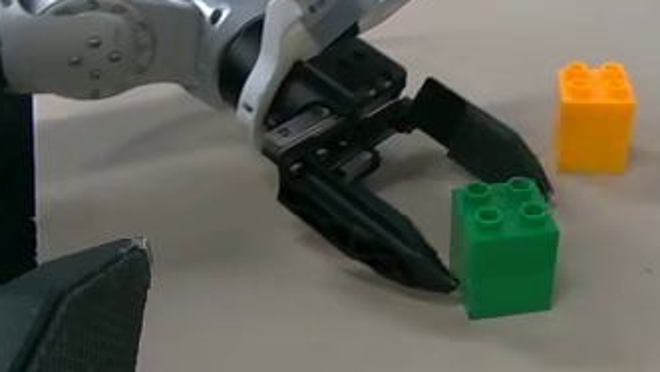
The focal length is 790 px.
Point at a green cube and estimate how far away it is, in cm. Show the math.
Location: (505, 237)
Edges: (505, 184), (505, 315)
Size in the image = 315 - 184 = 131 px
Physical size ~ 4.7 cm
Distance = focal length * physical size / size in the image = 790 * 4.7 / 131 = 28.3 cm
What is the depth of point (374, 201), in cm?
29.5
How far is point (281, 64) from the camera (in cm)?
29.1
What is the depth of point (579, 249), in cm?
31.0
